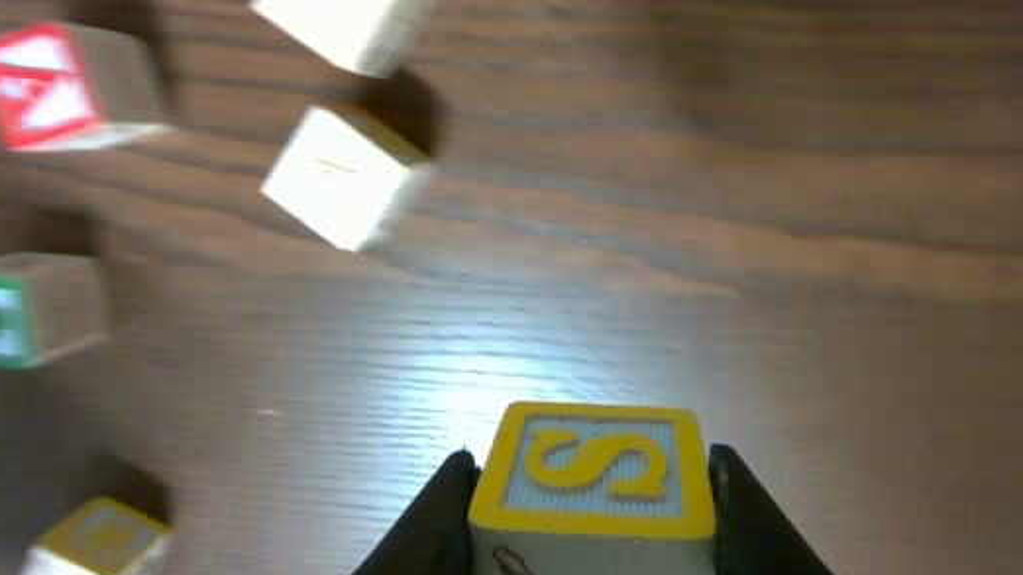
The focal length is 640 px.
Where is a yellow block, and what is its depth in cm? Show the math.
Pixel: (593, 471)
Edges: (485, 466), (705, 474)
Size in the image = sqrt((705 - 485)^2 + (474 - 466)^2) = 220 px
True size ≈ 3.0 cm
Distance = focal length * true size / size in the image = 640 * 3.0 / 220 = 8.7 cm
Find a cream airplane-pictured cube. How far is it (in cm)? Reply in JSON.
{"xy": [97, 558], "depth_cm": 22.0}
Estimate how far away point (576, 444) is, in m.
0.091
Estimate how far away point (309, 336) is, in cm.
22.2
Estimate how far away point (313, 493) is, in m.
0.236
